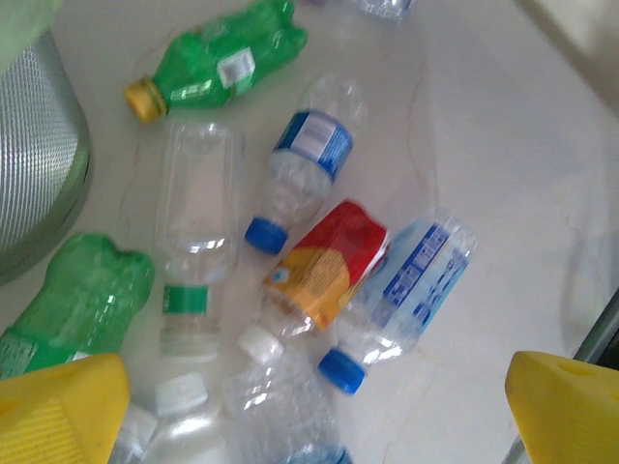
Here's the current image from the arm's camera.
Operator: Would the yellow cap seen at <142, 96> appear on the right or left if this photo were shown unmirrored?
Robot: Left
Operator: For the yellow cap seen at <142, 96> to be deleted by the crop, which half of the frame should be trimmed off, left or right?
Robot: Left
